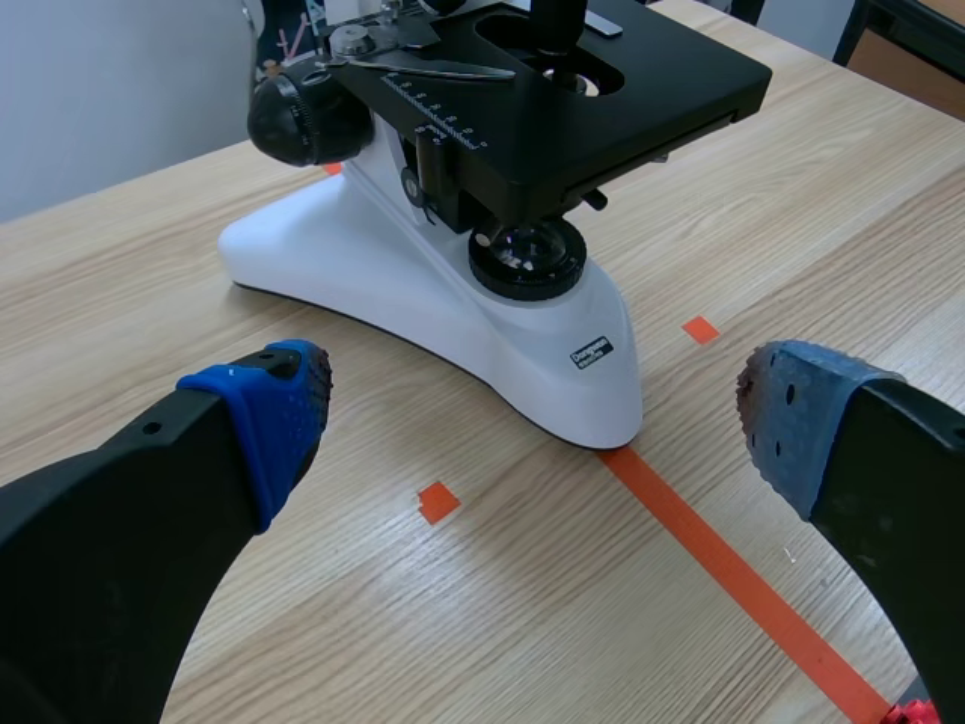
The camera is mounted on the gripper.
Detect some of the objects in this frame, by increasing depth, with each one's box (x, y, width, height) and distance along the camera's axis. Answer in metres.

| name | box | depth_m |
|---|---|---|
| orange tape strip | [599, 448, 292, 276] | 0.269 |
| orange tape strip | [418, 483, 42, 42] | 0.323 |
| orange tape strip | [683, 317, 36, 28] | 0.405 |

